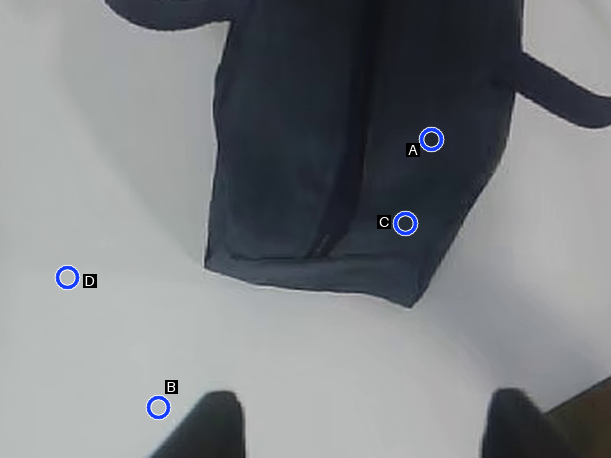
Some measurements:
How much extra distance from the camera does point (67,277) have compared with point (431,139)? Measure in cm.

16.5

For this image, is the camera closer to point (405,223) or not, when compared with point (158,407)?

Yes

